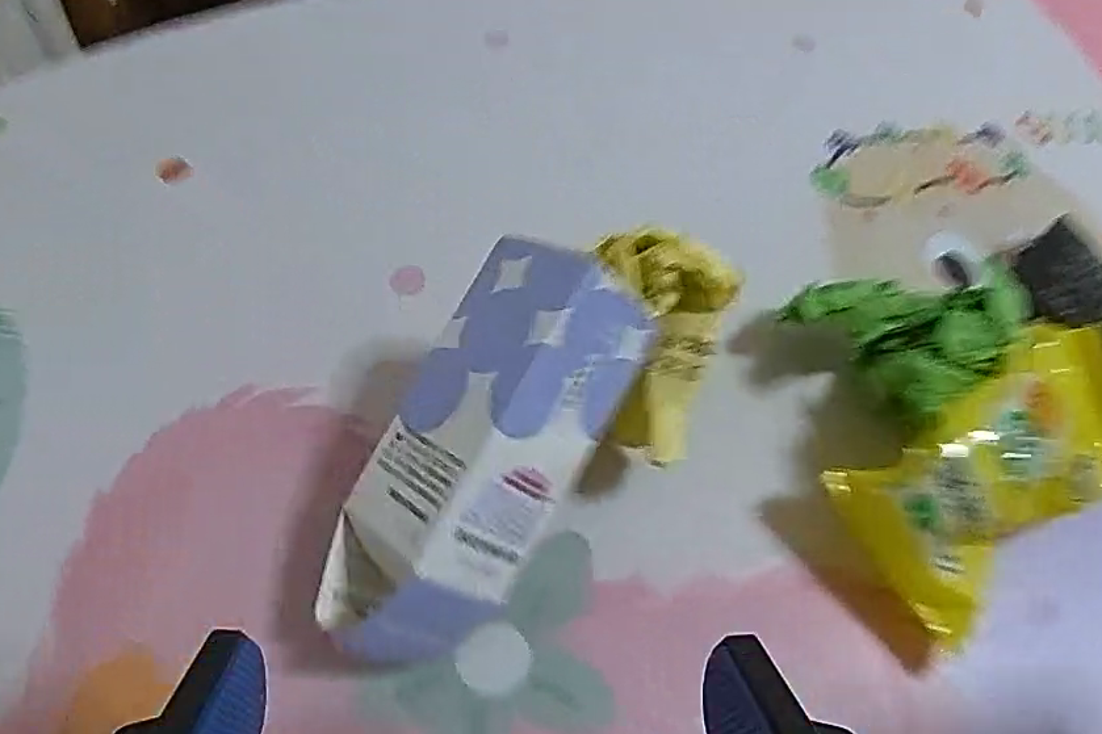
Compared with panning left, does panning the camera right carry less or more chance of the green wrapper blocking the middle of the view?
More
Imagine arms parked at each side of the frame. Which arm, left or right, would need to stretch more to reach the green wrapper?
Left
